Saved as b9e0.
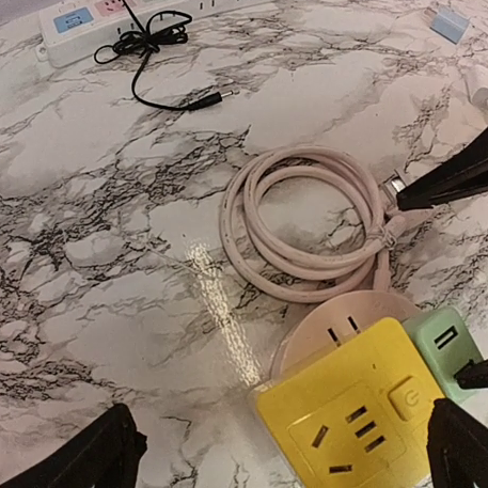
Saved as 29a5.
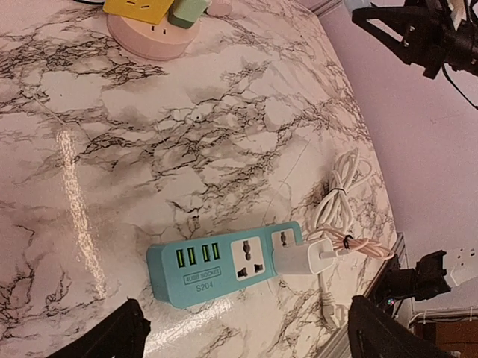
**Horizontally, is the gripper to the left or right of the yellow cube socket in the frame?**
right

